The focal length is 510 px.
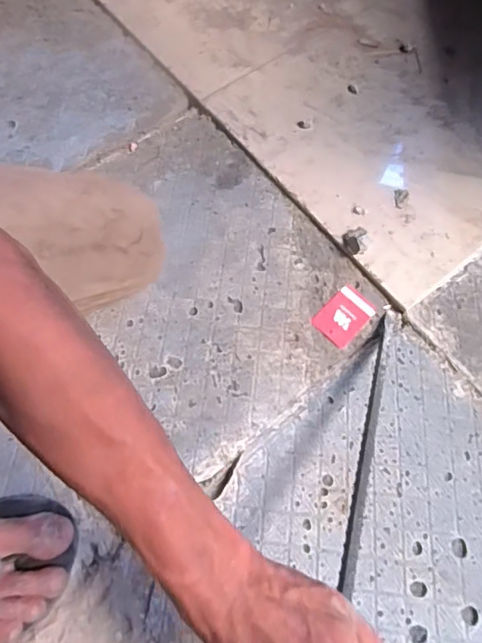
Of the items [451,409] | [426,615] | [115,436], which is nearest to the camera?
[115,436]

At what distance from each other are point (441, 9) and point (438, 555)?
0.737 meters

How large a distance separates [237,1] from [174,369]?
58.5 centimetres

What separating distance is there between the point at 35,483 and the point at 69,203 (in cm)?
26.9

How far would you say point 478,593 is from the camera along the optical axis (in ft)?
1.672

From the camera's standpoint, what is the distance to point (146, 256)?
1.669 ft

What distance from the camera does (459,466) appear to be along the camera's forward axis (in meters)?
0.540

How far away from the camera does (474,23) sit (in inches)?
28.30

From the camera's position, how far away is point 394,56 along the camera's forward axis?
2.288ft

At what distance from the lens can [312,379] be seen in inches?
22.06

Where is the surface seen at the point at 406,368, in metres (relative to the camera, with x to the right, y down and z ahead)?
(0.175, 0.038, 0.569)

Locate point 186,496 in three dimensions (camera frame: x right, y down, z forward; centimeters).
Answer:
(-3.5, 9.8, 33.1)

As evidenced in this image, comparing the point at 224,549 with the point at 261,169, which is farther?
the point at 261,169

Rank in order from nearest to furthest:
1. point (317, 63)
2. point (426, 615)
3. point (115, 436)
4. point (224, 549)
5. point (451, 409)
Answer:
point (115, 436), point (224, 549), point (426, 615), point (451, 409), point (317, 63)

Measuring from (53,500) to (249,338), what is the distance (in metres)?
0.244

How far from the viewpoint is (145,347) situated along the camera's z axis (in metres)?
0.562

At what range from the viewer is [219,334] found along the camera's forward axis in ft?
1.868

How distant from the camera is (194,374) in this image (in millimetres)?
554

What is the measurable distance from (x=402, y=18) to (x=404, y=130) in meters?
0.219

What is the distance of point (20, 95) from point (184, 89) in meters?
0.233

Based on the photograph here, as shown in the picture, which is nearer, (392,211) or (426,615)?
(426,615)

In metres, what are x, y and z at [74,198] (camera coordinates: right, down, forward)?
(-0.158, -0.122, 0.453)
